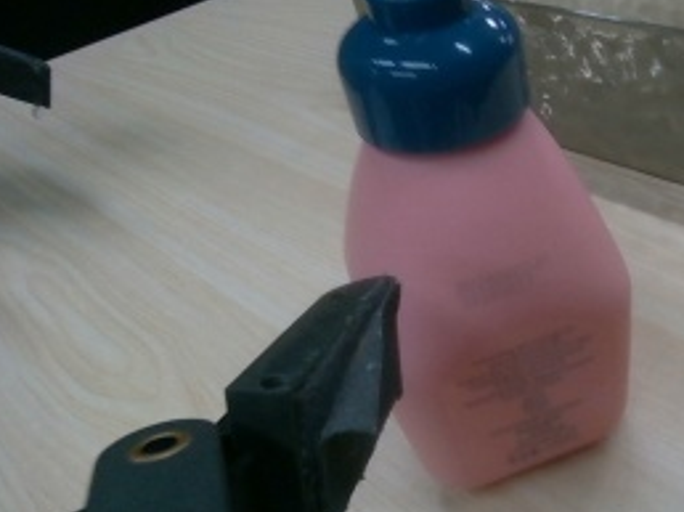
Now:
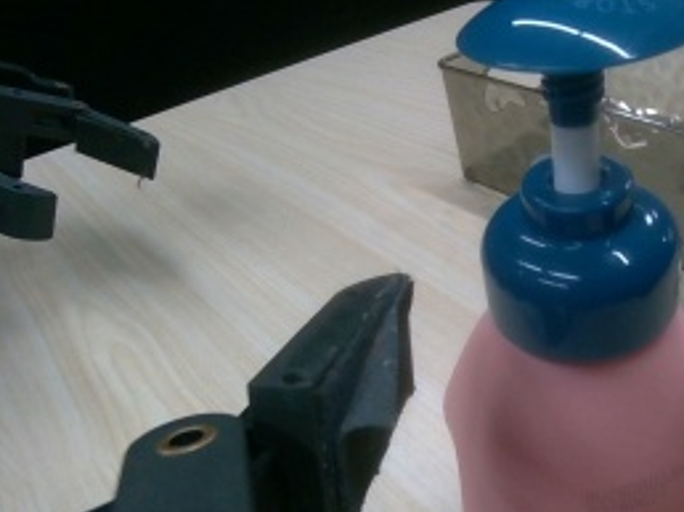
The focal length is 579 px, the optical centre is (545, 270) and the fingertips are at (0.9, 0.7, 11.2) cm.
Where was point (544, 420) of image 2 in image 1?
[416, 218]
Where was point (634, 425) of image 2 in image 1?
[496, 216]
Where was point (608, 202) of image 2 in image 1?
out of view
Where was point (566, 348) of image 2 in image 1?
[419, 139]
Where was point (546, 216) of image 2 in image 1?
[389, 11]
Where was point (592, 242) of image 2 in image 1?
[435, 33]
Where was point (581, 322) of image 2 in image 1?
[430, 110]
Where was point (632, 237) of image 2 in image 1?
[471, 30]
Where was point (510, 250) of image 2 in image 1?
[365, 53]
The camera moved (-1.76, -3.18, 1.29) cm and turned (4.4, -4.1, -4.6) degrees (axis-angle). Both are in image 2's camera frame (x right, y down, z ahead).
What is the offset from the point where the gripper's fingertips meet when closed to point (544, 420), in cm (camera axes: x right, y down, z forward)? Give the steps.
Match in image 1: (416, 218)
Lens distortion: small
With the camera's turn undone = (416, 218) rotated by (-4.4, 4.1, 4.6) degrees = (462, 255)
Shift in y = 255 - 420 = -165 px
Pixels from centre = 255 - 270 = -15 px
Depth = (focal length × move down - pixels from centre × move ahead) / shift = (579 × (-3.18) - (-15) × 1.29) / (-165) = (-1841.22 - (-19.35)) / (-165) = -1821.87 / (-165) = 11.0 cm
Right of the camera = (x - centre x) × depth / focal length = (544 - 545) × 11.0 / 579 = 0.0 cm
Down from the camera = (y - centre y) × depth / focal length = (420 - 270) × 11.0 / 579 = 2.8 cm
From the fingertips = (right, down, depth) - fingertips = (0.0, 2.8, 11.0) - (0.9, 0.7, 11.2) = (-0.9, 2.1, -0.2) cm
Between the fingers? no
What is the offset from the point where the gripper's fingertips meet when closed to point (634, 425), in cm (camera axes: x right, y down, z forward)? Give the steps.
Match in image 1: (496, 216)
Lens distortion: small
With the camera's turn undone = (496, 216) rotated by (-4.4, 4.1, 4.6) degrees = (540, 259)
Shift in y = 259 - 425 = -166 px
Pixels from centre = 259 - 270 = -11 px
Depth = (focal length × move down - pixels from centre × move ahead) / shift = (579 × (-3.18) - (-11) × 1.29) / (-166) = (-1841.22 - (-14.19)) / (-166) = -1827.03 / (-166) = 11.0 cm
Right of the camera = (x - centre x) × depth / focal length = (634 - 545) × 11.0 / 579 = 1.7 cm
Down from the camera = (y - centre y) × depth / focal length = (425 - 270) × 11.0 / 579 = 2.9 cm
From the fingertips = (right, down, depth) - fingertips = (1.7, 2.9, 11.0) - (0.9, 0.7, 11.2) = (0.8, 2.2, -0.2) cm
Between the fingers? no
